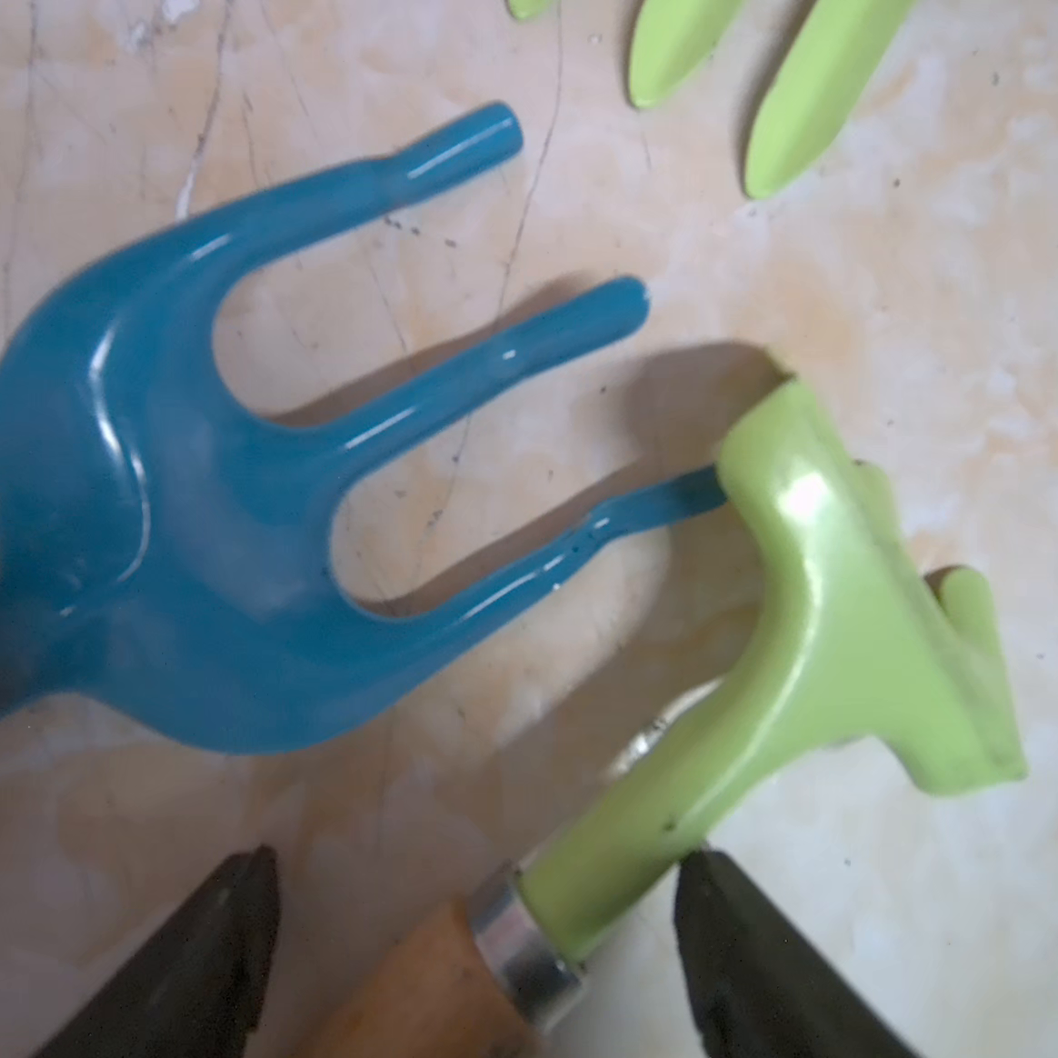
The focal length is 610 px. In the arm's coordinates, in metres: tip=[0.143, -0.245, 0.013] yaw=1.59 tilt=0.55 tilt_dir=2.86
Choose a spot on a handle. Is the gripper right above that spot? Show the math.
Handle: at (432, 1028)
Where the gripper would land: (475, 885)
Error right in the image ≈ -0.008 m
Error up in the image ≈ -0.013 m
Image right, in the arm's axes = (cos(yaw), sin(yaw)) = (cos(1.59), sin(1.59)) = (-0.019, 1.000)
Image up, in the arm's axes = (-sin(yaw), cos(yaw)) = (-1.000, -0.019)
Move = error right · image right + error up · image up = -0.008 · (-0.019, 1.000) + (-0.013) · (-1.000, -0.019) = (0.013, -0.008) m
Goal = tip + move = (0.143, -0.245) + (0.013, -0.008) = (0.156, -0.253) m
Distance to move = √(0.013² + (-0.008)²) = 0.015 m
Lined up (within 0.02 m)? 0.015 < 0.02, so yes
